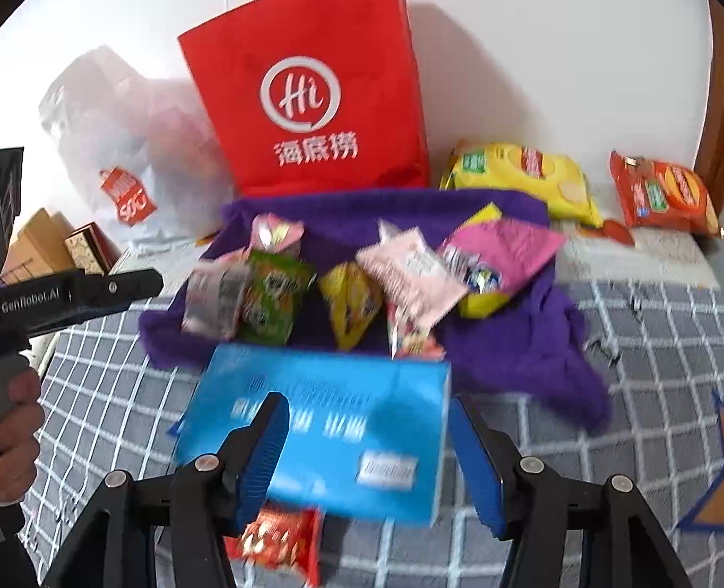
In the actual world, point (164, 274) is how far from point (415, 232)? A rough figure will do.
The estimated distance from point (415, 232) to point (164, 274) is 337mm.

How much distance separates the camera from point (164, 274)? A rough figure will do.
Point (164, 274) sits 386mm from the camera.

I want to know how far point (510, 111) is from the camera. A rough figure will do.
The picture puts point (510, 111) at a depth of 345mm.

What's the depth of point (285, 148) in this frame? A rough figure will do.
As far as I can tell, point (285, 148) is 333mm from the camera.

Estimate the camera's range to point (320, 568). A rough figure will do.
Looking through the camera, point (320, 568) is about 146mm away.

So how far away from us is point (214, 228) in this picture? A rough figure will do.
In camera coordinates, point (214, 228) has a depth of 418mm.

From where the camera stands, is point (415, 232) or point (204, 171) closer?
Comparing how far point (415, 232) and point (204, 171) are from the camera, the nearer is point (415, 232).

